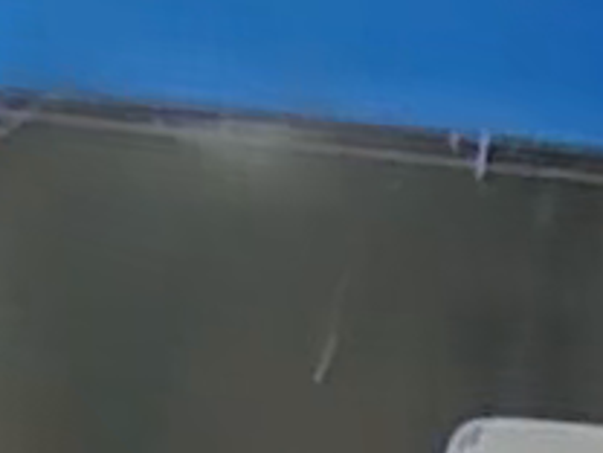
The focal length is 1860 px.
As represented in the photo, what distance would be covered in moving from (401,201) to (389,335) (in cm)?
4.4

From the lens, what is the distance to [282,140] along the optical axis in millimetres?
622

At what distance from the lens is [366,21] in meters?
0.644

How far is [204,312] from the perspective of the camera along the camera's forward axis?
2.014 ft

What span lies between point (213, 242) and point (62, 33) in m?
0.094

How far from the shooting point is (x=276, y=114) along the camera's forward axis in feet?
2.055

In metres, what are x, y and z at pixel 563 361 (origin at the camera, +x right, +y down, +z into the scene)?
(0.086, 0.045, 0.611)

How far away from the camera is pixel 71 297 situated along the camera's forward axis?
61.7 cm

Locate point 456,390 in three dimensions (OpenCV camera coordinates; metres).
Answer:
(0.051, 0.054, 0.612)

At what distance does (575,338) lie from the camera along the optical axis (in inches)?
24.06

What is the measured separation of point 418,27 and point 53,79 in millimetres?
125

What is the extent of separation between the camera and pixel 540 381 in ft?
2.004

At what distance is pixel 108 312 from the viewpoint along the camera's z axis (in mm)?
617

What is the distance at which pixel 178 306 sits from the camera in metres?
0.615

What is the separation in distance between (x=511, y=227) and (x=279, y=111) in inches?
3.43

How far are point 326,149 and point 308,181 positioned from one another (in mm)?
12

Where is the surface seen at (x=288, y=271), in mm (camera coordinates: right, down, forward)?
(-4, 15, 612)
